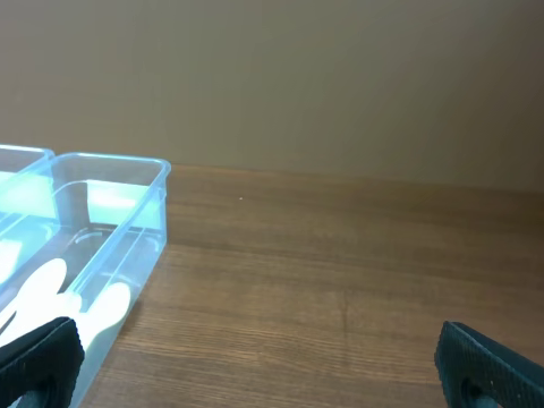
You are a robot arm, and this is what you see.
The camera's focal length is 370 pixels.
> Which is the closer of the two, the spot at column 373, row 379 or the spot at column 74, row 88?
The spot at column 373, row 379
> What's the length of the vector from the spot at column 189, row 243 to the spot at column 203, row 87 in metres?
Around 0.268 m
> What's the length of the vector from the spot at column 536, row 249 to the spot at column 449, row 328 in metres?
Around 0.491 m
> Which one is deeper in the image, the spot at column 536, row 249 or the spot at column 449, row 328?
The spot at column 536, row 249
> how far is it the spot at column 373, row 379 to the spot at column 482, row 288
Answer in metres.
Around 0.191 m
